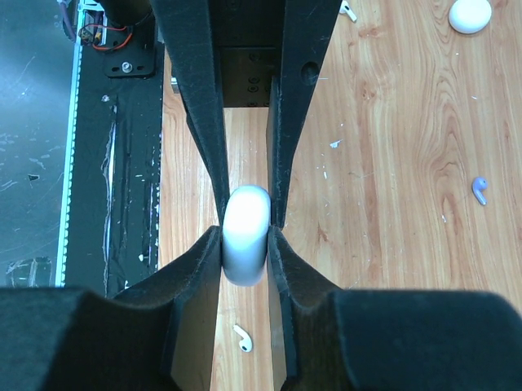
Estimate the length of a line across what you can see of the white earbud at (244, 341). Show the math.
Real size ≈ 2.9 cm
Edges: (239, 326), (248, 351)
Apparent size = √((248 - 239)² + (351 - 326)²) = 27 px
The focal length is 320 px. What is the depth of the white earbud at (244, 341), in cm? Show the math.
Distance from the camera = focal length · real size / apparent size = 320 · 2.9 / 27 = 34.4 cm
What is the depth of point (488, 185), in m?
0.387
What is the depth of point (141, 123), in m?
0.423
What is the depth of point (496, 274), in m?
0.369
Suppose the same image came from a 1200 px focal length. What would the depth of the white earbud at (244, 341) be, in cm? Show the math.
Distance from the camera = focal length · real size / apparent size = 1200 · 2.9 / 27 = 128.9 cm
